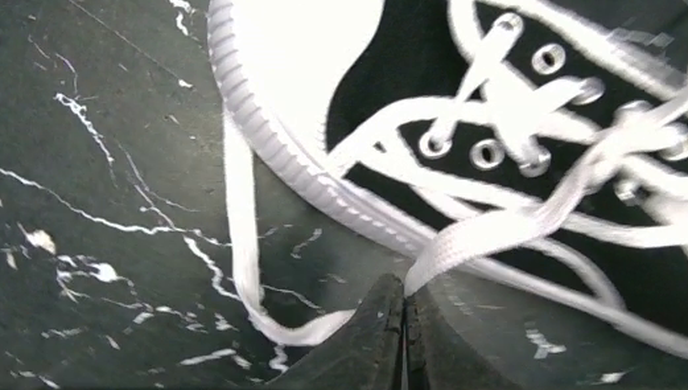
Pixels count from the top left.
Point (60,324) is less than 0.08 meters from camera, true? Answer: No.
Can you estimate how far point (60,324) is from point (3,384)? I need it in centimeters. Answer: 2.6 centimeters.
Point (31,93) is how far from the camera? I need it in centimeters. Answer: 19.9 centimeters.
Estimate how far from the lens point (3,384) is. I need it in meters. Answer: 0.197 meters.
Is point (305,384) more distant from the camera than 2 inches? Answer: Yes.
